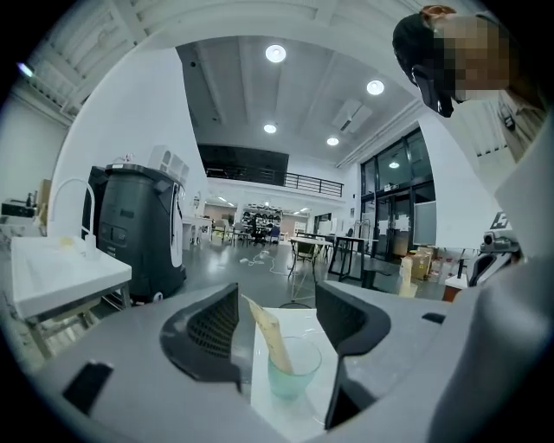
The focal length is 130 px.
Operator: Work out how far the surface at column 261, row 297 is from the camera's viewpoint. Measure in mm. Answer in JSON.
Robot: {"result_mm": 1309}
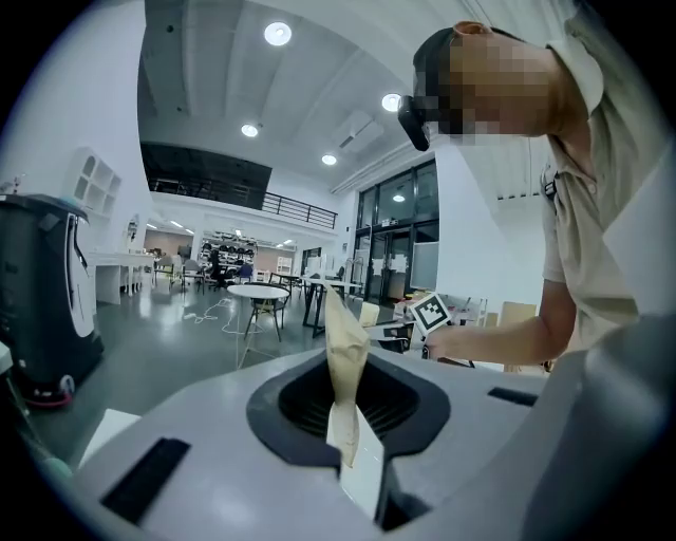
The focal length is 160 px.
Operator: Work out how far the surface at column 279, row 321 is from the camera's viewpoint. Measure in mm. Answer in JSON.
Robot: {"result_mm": 2439}
